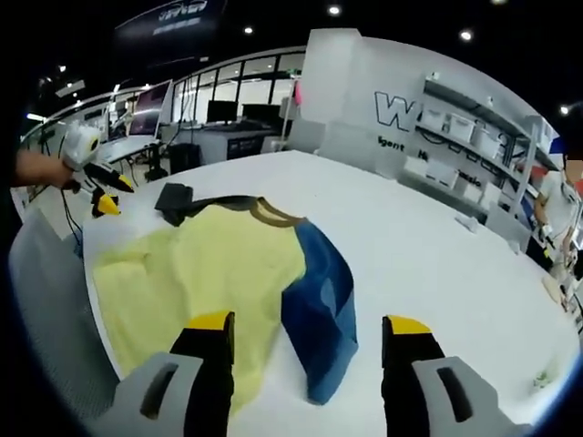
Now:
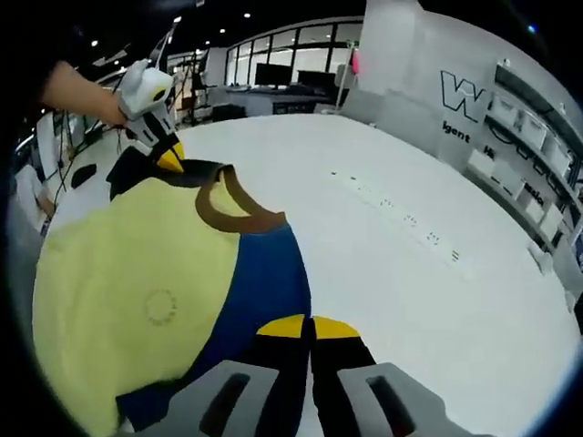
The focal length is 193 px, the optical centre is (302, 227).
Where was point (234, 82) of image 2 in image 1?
[181, 118]
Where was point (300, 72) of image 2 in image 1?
[244, 106]
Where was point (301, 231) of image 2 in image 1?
[314, 223]
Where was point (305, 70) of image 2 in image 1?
[249, 103]
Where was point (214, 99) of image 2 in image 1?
[168, 138]
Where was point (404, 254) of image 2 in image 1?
[362, 227]
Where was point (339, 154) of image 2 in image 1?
[310, 183]
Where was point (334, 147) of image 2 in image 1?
[305, 179]
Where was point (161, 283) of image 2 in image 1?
[265, 250]
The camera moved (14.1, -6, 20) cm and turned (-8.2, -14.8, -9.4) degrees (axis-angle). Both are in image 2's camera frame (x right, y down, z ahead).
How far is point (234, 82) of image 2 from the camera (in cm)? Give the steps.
In image 1: (181, 118)
Lens distortion: too large to triangulate
Estimated depth ≈ 446.7 cm
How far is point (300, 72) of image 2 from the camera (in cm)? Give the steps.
In image 1: (244, 106)
Lens distortion: too large to triangulate
Estimated depth ≈ 291.2 cm
